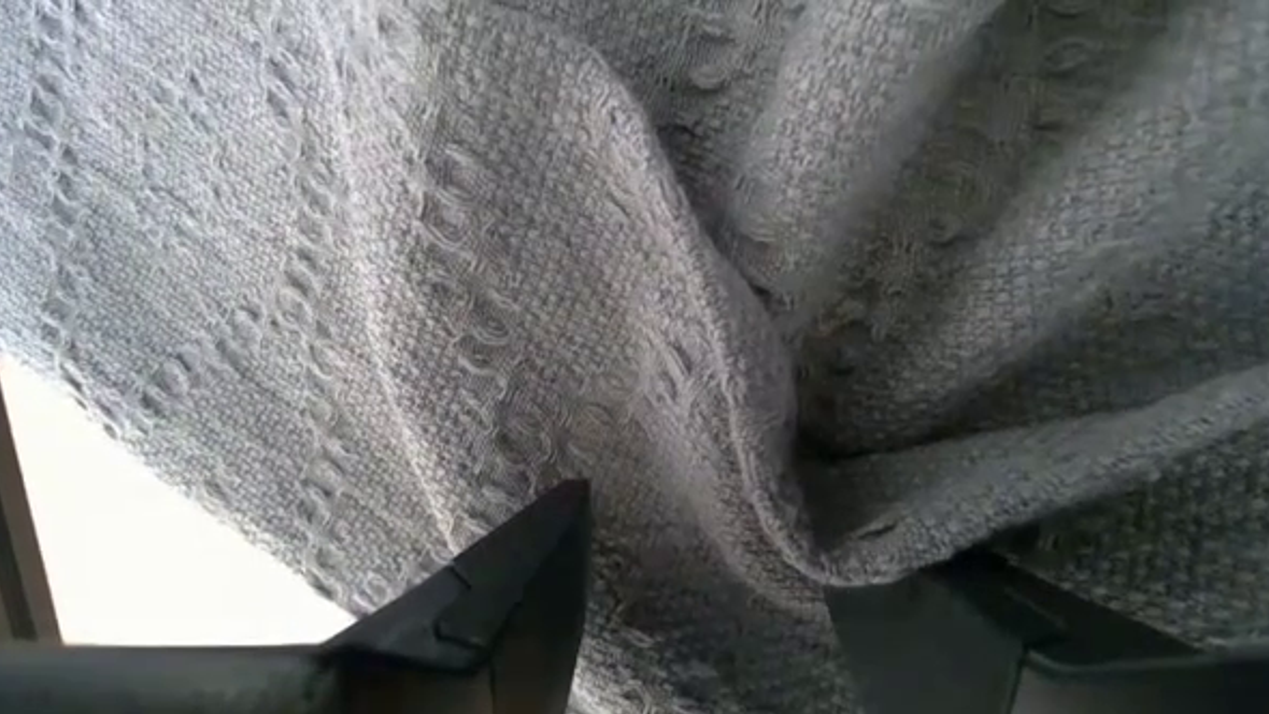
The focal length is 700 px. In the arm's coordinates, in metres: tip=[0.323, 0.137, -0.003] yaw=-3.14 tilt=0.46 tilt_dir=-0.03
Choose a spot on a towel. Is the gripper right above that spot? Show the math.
Towel: at (805, 506)
Where the gripper would land: (713, 514)
Gap right in the image ≈ 0.017 m
Gap up in the image ≈ 0.010 m
Image right, in the arm's axes = (cos(yaw), sin(yaw)) = (cos(-3.14), sin(-3.14)) = (-1.000, -0.002)
Image up, in the arm's axes = (-sin(yaw), cos(yaw)) = (0.002, -1.000)
Move = gap right × image right + gap up × image up = 0.017 × (-1.000, -0.002) + 0.010 × (0.002, -1.000) = (-0.017, -0.010) m
New position = tip + move = (0.323, 0.137) + (-0.017, -0.010) = (0.306, 0.127) m
Length of the move = √((-0.017)² + (-0.010)²) = 0.01972 m
Lined up (within 0.02 m)? 0.01972 < 0.02, so yes
